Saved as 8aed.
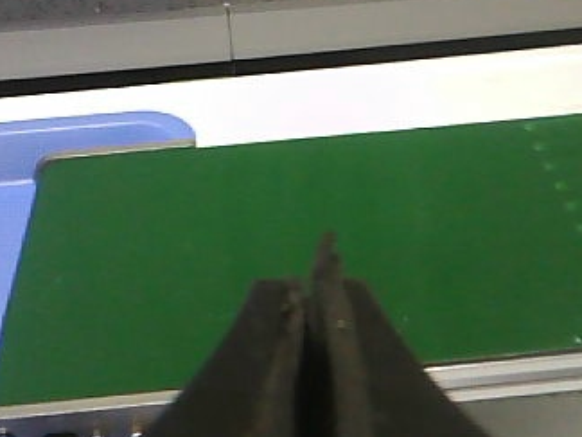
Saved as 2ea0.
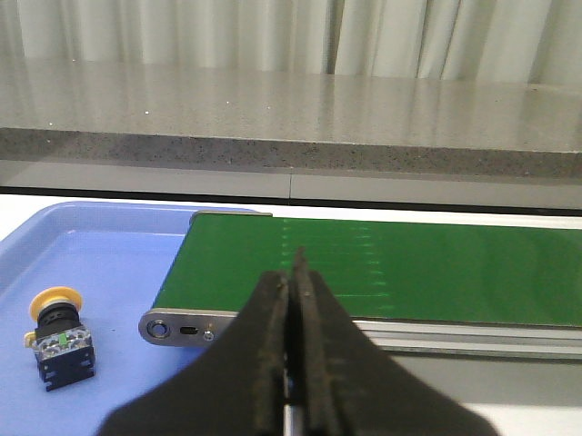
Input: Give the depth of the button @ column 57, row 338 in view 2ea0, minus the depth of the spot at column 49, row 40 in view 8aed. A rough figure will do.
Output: -11 inches
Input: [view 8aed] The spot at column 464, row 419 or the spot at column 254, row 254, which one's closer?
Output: the spot at column 464, row 419
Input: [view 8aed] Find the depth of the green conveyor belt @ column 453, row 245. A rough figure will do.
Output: 15 inches
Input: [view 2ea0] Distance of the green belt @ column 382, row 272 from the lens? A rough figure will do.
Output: 14 inches
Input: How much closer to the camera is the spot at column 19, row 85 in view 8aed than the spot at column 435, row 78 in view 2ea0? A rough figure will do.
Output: 21 inches
